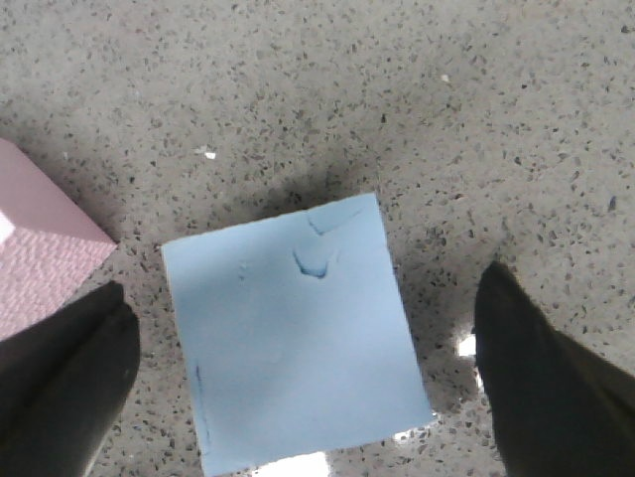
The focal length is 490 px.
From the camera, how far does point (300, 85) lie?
0.650 feet

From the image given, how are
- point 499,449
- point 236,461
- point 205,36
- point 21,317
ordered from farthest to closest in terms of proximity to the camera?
point 205,36 → point 21,317 → point 236,461 → point 499,449

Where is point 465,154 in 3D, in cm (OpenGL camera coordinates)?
(5.7, 2.4, -18.9)

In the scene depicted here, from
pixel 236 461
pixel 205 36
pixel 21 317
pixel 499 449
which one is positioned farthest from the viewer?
pixel 205 36

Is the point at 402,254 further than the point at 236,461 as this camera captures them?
Yes

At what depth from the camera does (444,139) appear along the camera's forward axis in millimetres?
191

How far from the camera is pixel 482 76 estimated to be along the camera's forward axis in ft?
0.64

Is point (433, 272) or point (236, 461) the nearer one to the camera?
point (236, 461)

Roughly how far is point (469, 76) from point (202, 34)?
110 mm

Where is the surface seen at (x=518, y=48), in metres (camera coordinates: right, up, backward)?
(0.079, 0.067, -0.194)

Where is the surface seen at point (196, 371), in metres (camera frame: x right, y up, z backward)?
(-0.031, -0.040, -0.125)

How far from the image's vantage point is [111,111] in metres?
0.20

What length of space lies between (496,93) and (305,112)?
76 mm

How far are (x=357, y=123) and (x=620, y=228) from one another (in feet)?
0.34

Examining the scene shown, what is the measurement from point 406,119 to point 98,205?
12.7cm

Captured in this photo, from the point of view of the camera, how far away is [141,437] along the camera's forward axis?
18.2cm

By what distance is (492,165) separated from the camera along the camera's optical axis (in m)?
0.19

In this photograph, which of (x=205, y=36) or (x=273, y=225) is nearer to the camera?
(x=273, y=225)

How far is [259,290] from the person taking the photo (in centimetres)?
12.7

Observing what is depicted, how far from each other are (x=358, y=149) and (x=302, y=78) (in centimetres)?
3.8

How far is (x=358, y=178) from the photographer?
191 mm

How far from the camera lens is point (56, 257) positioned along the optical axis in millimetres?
161

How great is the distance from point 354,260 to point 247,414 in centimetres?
4.7
